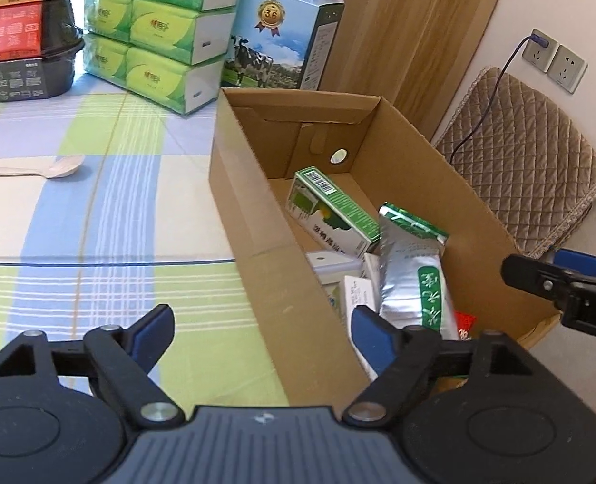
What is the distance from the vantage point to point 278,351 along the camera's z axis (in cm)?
28.0

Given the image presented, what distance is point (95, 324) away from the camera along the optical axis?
26.8cm

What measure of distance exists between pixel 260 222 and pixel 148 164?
0.757 ft

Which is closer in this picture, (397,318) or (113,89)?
(397,318)

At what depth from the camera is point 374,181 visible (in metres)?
0.465

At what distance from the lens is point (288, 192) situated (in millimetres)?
445

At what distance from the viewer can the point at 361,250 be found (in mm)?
360

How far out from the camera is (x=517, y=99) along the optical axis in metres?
0.643

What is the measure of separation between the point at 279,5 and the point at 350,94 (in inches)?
7.99

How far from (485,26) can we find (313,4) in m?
0.594

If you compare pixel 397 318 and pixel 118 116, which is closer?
pixel 397 318

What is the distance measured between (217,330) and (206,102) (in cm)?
38.3

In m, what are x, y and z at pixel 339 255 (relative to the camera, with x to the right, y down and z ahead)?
(0.041, 0.013, 0.349)

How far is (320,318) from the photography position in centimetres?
20.3

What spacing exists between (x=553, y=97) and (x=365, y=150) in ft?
1.777

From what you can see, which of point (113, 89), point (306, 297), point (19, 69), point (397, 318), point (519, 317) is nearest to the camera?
point (306, 297)

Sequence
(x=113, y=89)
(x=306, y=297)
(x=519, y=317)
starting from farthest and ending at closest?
1. (x=113, y=89)
2. (x=519, y=317)
3. (x=306, y=297)

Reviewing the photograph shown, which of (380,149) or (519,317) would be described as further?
(380,149)

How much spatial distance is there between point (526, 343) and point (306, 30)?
1.576ft

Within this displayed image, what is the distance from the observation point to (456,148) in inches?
31.62

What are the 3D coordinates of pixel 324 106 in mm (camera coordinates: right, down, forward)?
(33, -156, 388)

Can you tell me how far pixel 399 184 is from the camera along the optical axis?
423mm

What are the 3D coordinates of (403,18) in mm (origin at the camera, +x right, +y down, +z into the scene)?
(245, -484, 646)
